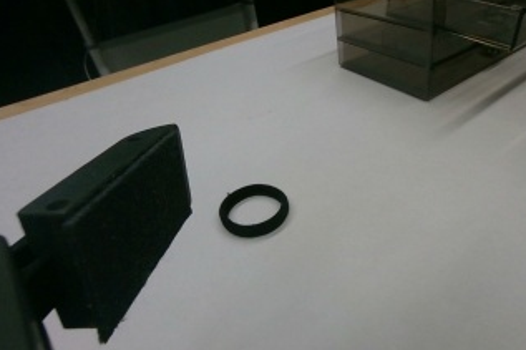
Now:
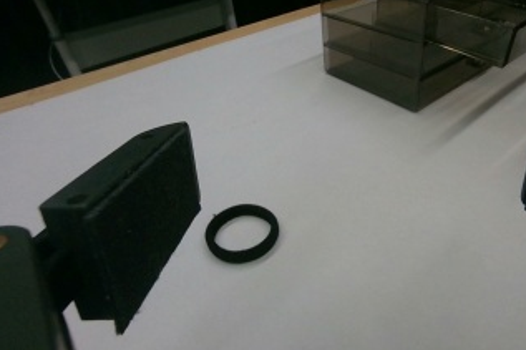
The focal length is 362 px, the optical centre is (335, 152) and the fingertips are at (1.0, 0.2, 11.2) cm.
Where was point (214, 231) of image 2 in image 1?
[228, 208]
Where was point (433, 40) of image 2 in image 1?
[443, 28]
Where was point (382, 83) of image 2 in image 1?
[394, 74]
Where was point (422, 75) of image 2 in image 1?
[432, 63]
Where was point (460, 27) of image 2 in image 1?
[470, 15]
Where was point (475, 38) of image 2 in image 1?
[485, 26]
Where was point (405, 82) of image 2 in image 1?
[416, 71]
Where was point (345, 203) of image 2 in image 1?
[355, 184]
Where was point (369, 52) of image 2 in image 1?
[381, 44]
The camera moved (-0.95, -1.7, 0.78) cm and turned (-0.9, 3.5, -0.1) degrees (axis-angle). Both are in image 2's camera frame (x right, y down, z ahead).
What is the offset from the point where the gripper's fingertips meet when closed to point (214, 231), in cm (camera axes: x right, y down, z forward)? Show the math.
Match in image 1: (228, 208)
Lens distortion: small
Corrected for the turn = (228, 208) rotated by (0.9, -3.5, 0.1) degrees = (204, 203)
Disparity in y = 203 - 231 = -28 px
Pixels from centre = 203 - 152 = 51 px
Depth = (focal length * move down - pixels from centre * move ahead) / disparity = (362 * (-1.7) - 51 * 0.78) / (-28) = (-615.4 - 39.78) / (-28) = -655.18 / (-28) = 23.4 cm
Right of the camera = (x - centre x) * depth / focal length = (214 - 335) * 23.4 / 362 = -7.8 cm
Down from the camera = (y - centre y) * depth / focal length = (231 - 152) * 23.4 / 362 = 5.1 cm
From the fingertips = (right, down, depth) - fingertips = (-7.8, 5.1, 23.4) - (1.0, 0.2, 11.2) = (-8.8, 4.9, 12.2) cm
Would the fingertips close on that exact spot? no
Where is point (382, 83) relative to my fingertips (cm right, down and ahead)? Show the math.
Match in image 1: (394, 74)
Lens distortion: small, but the point shifts too little to triangulate reliably
Depth by eye: about 36.3 cm
Right of the camera = (x - centre x) * depth / focal length = (382 - 335) * 36.3 / 362 = 4.7 cm
Down from the camera = (y - centre y) * depth / focal length = (83 - 152) * 36.3 / 362 = -6.9 cm
From the fingertips = (right, down, depth) - fingertips = (4.7, -6.9, 36.3) - (1.0, 0.2, 11.2) = (3.7, -7.1, 25.1) cm
Would the fingertips close on that exact spot? no
